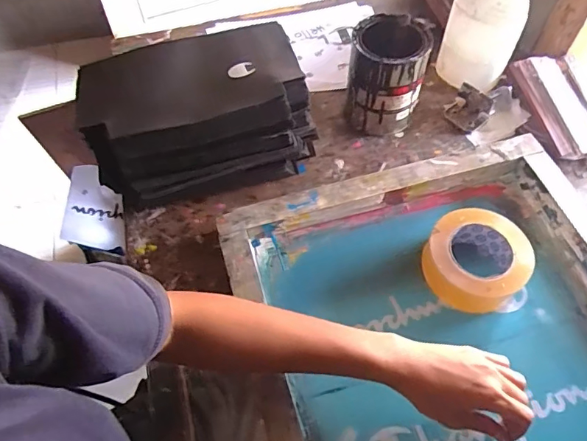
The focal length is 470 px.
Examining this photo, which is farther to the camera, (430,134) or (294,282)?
(430,134)

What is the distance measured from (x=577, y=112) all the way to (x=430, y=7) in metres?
0.38

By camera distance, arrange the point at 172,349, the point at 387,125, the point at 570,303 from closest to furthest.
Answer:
the point at 172,349, the point at 570,303, the point at 387,125

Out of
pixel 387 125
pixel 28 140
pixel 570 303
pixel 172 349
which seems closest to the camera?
pixel 172 349

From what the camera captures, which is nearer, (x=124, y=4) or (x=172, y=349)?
(x=172, y=349)

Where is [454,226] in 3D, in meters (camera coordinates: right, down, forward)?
(0.201, 0.007, 0.595)

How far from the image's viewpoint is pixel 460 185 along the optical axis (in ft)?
2.25

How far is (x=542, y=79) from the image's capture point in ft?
2.45

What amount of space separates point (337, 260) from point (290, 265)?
0.210ft

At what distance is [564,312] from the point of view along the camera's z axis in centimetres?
58.7

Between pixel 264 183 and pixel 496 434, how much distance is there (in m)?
0.43

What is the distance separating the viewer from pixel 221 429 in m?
0.61

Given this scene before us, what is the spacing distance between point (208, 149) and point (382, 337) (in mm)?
311

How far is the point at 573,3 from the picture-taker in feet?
2.38

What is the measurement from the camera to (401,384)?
0.47 metres

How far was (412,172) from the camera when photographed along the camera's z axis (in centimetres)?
65.7

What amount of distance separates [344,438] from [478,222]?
310 mm

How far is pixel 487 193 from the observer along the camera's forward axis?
2.260 feet

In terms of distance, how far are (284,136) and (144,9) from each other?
1.21 meters

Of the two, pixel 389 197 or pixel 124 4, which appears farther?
pixel 124 4

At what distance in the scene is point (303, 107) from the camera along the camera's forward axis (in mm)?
631

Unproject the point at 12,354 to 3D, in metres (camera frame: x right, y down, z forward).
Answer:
(-0.168, 0.080, 0.281)

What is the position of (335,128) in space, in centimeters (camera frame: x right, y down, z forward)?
(6.8, -14.8, 76.5)
